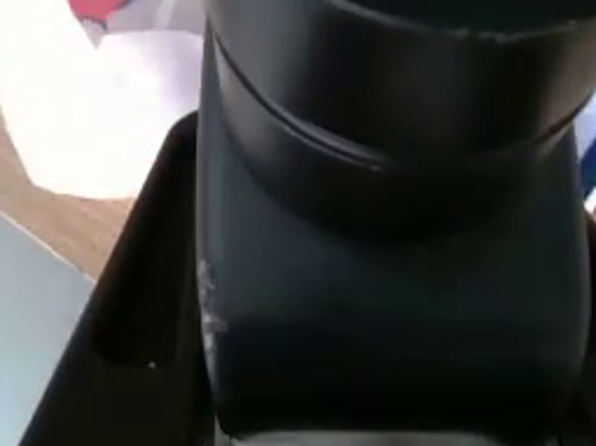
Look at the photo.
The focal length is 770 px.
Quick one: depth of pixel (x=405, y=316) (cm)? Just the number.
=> 7.3
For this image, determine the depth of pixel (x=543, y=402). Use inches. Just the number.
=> 3.1
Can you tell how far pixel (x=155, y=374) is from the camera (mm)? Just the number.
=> 83
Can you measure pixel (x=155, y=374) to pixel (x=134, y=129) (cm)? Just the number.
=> 30.5
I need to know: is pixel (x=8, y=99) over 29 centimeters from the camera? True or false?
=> True.
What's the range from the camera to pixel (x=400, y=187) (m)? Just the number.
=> 0.063
